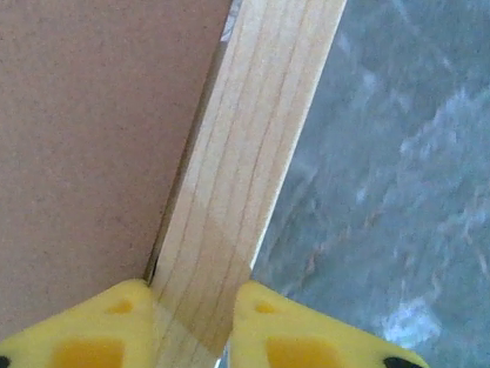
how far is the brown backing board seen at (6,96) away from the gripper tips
Approximately 2.6 in
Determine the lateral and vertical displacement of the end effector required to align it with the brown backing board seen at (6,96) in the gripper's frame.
Left by 1.8 in and up by 1.3 in
